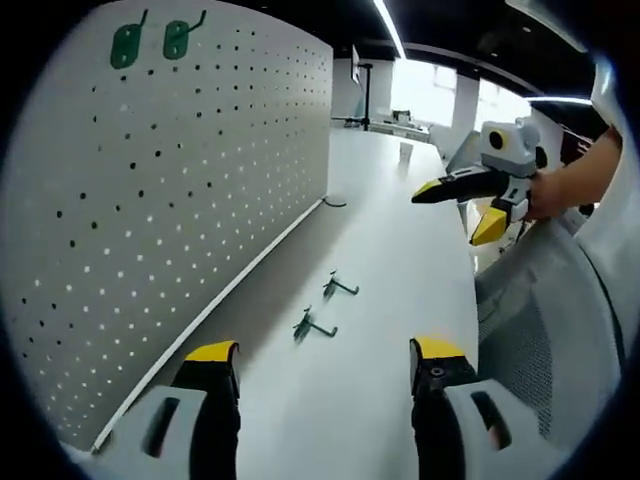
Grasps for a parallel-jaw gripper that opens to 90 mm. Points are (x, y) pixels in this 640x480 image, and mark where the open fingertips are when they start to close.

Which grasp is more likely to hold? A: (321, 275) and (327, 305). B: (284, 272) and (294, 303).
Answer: A

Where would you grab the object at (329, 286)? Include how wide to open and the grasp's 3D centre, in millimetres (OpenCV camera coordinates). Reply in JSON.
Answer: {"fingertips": [[320, 281], [351, 293]], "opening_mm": 48, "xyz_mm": [18, 59, 286]}

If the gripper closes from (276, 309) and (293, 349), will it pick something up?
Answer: No

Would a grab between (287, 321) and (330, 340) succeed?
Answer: Yes

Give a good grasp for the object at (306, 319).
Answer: [[292, 314], [331, 336]]

